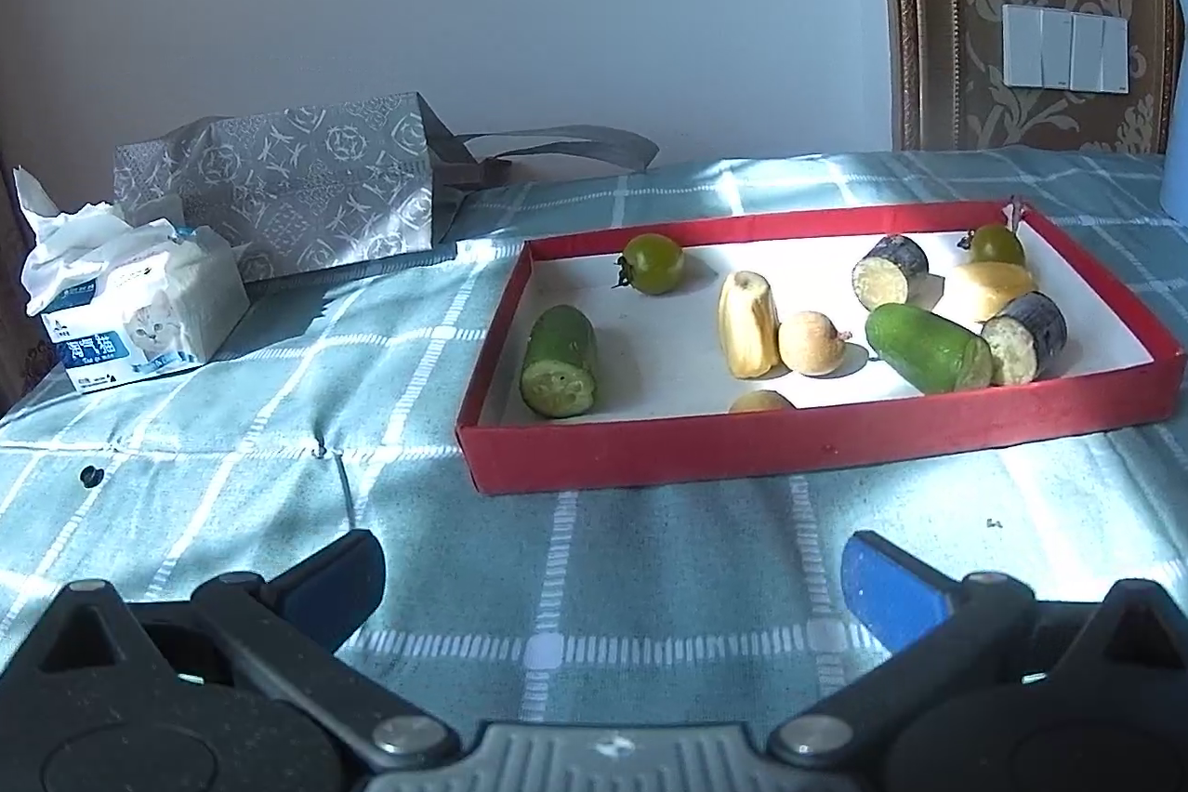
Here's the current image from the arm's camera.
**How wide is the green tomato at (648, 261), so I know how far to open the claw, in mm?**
36 millimeters.

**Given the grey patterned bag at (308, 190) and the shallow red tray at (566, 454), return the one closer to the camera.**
The shallow red tray.

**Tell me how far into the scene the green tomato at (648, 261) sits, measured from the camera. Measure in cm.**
37.9 centimeters.

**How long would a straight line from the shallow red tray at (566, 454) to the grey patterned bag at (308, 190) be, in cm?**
34.8 centimeters.

